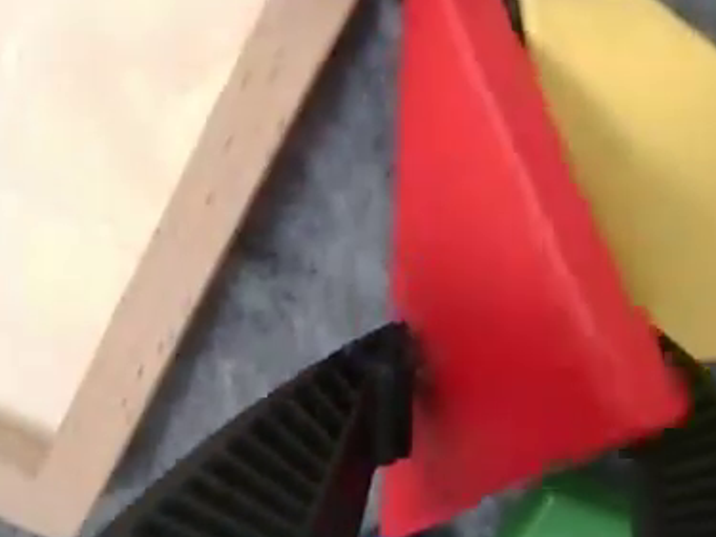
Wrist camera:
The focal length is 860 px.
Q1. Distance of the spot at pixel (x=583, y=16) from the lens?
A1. Approx. 107 mm.

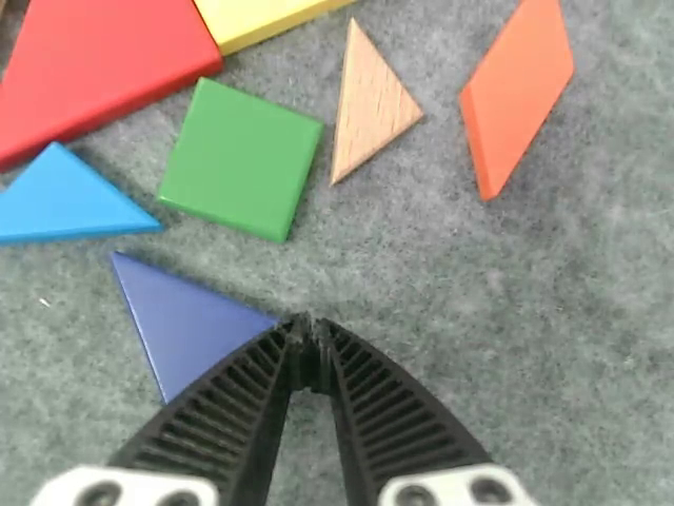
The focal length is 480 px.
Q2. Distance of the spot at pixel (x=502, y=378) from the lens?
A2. Approx. 143 mm.

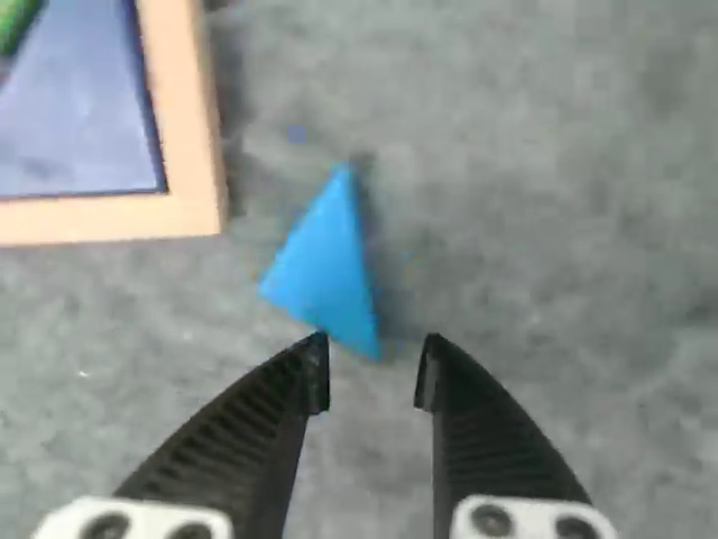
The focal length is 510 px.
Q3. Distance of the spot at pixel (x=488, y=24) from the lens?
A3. Approx. 100 mm.

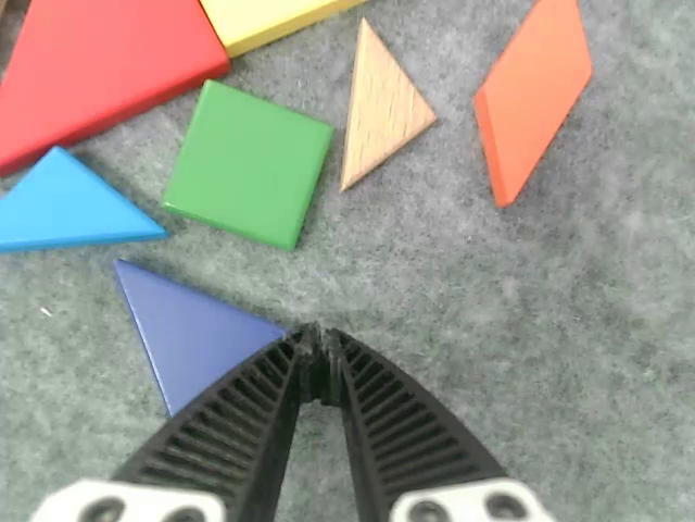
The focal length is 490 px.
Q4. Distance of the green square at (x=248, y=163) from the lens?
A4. Approx. 127 mm.

